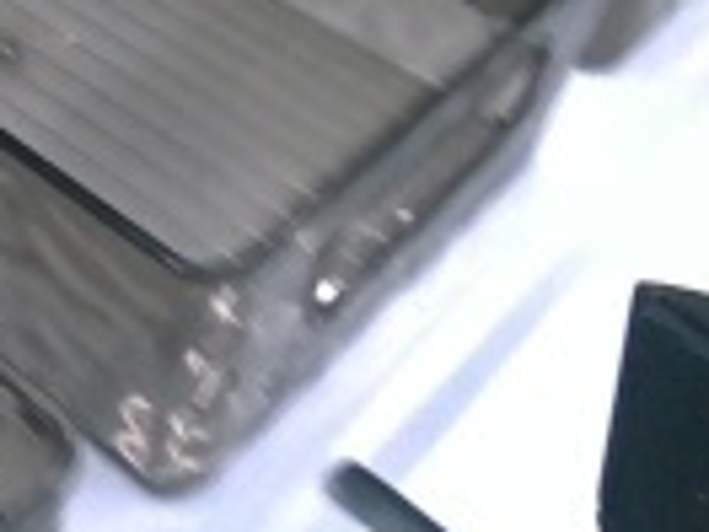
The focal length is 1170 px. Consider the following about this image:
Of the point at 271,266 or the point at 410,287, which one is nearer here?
the point at 271,266

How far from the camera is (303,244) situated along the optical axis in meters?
0.203

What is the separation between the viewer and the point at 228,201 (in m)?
0.299

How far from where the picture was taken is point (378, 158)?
21.2 cm

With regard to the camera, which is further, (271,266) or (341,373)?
(341,373)

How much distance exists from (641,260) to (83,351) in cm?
15.3

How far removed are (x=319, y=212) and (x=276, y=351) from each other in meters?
0.040

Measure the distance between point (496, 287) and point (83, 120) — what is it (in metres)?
0.115

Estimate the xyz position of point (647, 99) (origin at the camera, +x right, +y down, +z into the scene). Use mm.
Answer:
(79, -47, 357)

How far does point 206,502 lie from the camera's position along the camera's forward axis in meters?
0.245

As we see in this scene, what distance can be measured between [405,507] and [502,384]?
43 millimetres

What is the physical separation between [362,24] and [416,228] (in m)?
0.094

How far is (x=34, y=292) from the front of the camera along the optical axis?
0.222m

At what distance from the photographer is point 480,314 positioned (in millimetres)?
293

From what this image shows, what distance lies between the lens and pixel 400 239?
0.264m

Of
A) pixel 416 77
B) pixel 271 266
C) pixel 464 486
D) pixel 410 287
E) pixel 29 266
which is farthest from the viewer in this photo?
pixel 416 77

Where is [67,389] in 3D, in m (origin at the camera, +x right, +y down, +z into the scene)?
(-0.060, 0.026, 0.239)

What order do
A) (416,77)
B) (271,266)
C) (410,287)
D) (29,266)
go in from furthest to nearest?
1. (416,77)
2. (410,287)
3. (29,266)
4. (271,266)

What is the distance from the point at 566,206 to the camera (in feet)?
1.057

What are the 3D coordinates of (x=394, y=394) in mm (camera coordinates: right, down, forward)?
(8, 29, 273)

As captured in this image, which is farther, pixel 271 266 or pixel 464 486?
pixel 464 486

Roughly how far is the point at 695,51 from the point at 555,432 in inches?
5.92

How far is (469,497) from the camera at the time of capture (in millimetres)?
261
